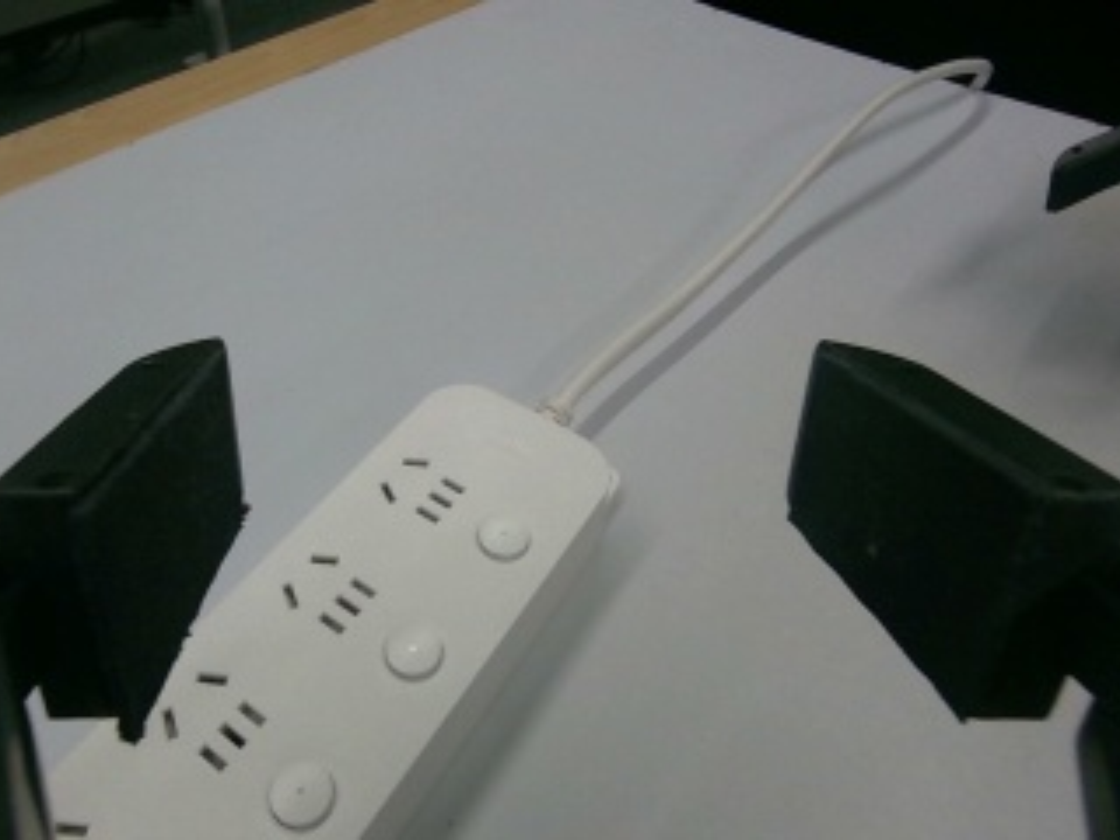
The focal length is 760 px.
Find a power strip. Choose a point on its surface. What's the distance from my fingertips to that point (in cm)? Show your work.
Where the fingertips would meet: at (530, 434), depth: about 11.2 cm
Power strip: at (344, 663), depth: about 19.3 cm
Forward = object depth - fingertip depth = 19.3 - 11.2 = 8.1 cm
Right of the fingertips: about -4.0 cm
Down from the fingertips: about 6.0 cm
Total distance = sqrt(forward^2 + right^2 + down^2) = sqrt(8.1^2 + (-4.0)^2 + 6.0^2) = 10.8 cm
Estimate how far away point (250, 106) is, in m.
0.46
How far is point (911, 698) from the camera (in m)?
0.22
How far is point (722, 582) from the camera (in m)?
0.24
